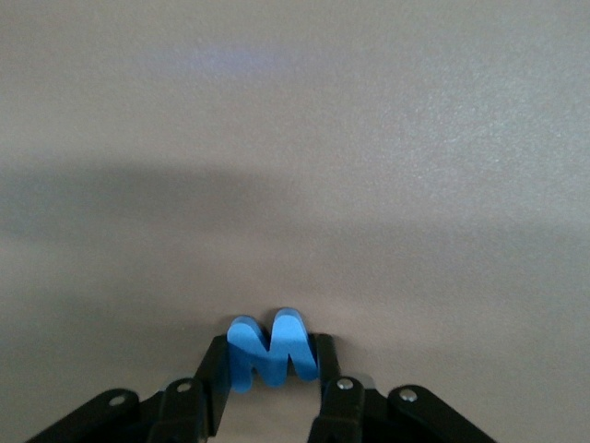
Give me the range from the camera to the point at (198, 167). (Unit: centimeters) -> The point at (198, 167) sits about 14.8 centimeters away.
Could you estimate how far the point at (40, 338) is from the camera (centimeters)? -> Its depth is about 16.3 centimeters.
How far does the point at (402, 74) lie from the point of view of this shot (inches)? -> Looks like 5.5 inches.
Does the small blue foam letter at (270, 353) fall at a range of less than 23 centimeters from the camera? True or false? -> True.
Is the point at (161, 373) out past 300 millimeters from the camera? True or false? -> False.
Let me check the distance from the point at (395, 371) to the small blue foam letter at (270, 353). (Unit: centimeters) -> Roughly 5.8 centimeters.
